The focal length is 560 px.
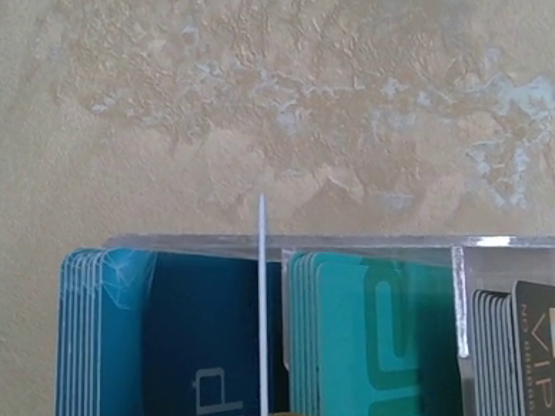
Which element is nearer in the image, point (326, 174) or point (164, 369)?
point (164, 369)

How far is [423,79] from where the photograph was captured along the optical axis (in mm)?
171

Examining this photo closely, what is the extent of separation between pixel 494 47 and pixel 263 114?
0.073 meters

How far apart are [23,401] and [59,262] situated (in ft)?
0.136

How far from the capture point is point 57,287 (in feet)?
0.533

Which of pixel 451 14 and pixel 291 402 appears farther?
pixel 451 14

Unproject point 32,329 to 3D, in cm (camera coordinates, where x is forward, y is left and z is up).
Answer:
(16.0, 7.3, -3.6)

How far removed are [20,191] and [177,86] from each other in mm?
59

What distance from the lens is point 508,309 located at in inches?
4.17

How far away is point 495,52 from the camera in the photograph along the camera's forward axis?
172 mm

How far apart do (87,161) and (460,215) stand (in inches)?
4.43

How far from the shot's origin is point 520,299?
0.108 metres

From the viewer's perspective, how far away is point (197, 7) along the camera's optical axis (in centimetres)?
18.0

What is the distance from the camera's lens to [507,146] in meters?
0.166

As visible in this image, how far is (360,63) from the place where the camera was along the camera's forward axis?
173 mm

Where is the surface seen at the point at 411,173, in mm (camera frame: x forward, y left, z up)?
(165, -39, 10)

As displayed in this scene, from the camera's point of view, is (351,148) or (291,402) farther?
(351,148)
